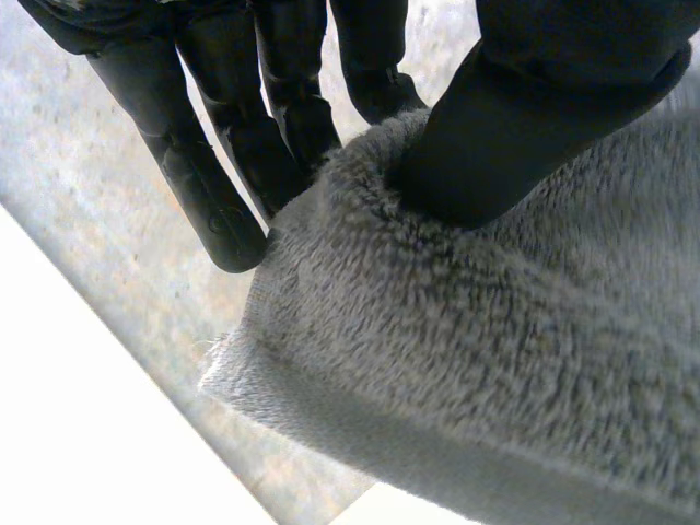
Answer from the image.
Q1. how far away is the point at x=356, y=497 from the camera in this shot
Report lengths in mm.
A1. 739 millimetres

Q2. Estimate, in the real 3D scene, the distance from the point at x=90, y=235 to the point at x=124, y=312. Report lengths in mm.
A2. 141 millimetres

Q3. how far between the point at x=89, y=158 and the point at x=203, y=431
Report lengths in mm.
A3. 498 millimetres

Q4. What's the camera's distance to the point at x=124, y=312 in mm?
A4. 721 millimetres

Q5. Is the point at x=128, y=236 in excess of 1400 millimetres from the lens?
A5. Nope

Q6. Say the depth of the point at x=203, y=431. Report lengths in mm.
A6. 728 millimetres

